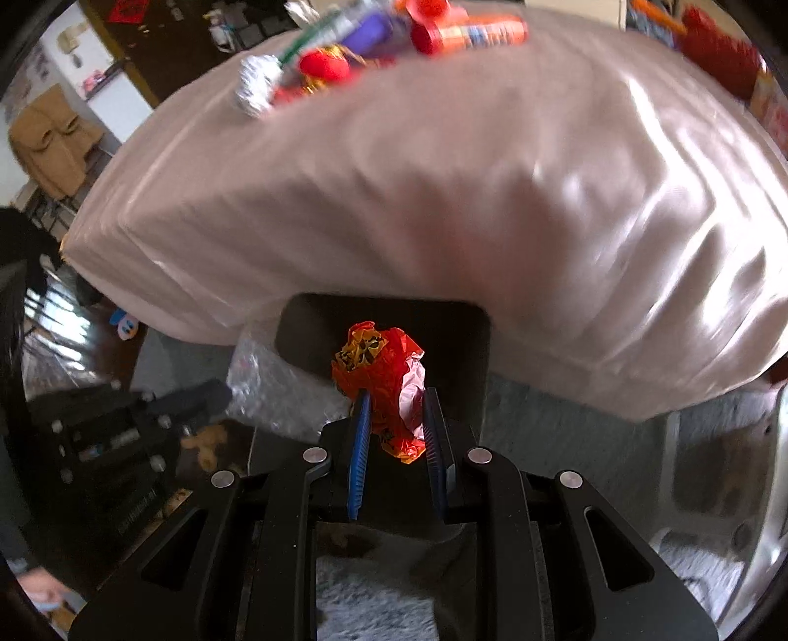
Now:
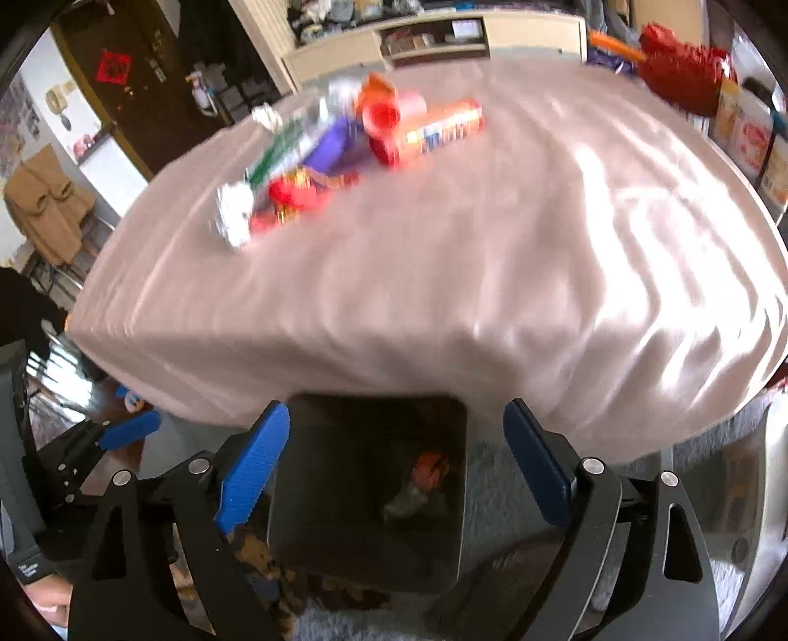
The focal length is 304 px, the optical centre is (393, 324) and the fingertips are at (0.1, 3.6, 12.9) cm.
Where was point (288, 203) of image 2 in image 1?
[319, 74]
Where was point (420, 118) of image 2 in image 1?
[464, 18]
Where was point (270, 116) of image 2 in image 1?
[304, 8]
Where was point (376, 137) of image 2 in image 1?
[419, 24]
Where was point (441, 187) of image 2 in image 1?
[485, 72]
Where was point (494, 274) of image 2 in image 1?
[550, 130]
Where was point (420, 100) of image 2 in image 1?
[462, 11]
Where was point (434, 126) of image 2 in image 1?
[478, 27]
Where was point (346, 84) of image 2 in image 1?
out of view
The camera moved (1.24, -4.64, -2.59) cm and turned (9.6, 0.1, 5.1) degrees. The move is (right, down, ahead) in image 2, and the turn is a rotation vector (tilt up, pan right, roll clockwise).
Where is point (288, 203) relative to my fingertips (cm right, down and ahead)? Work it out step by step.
Match in image 1: (319, 74)
Lens distortion: too large to triangulate
Depth by eye ≈ 19.4 cm
Right of the camera ≈ -7.4 cm
Down from the camera ≈ -8.6 cm
Offset = (right, down, depth) - fingertips = (-7.4, -8.6, 19.4) - (0.1, 3.6, 12.9) = (-7.5, -12.2, 6.5) cm
Would the fingertips close on that exact spot? no
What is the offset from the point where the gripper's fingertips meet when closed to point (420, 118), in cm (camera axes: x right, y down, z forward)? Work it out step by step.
Match in image 1: (464, 18)
Lens distortion: too large to triangulate
Depth by eye ≈ 19.0 cm
Right of the camera ≈ 2.1 cm
Down from the camera ≈ -15.5 cm
Offset = (right, down, depth) - fingertips = (2.1, -15.5, 19.0) - (0.1, 3.6, 12.9) = (2.0, -19.1, 6.1) cm
Would the fingertips close on that exact spot? no
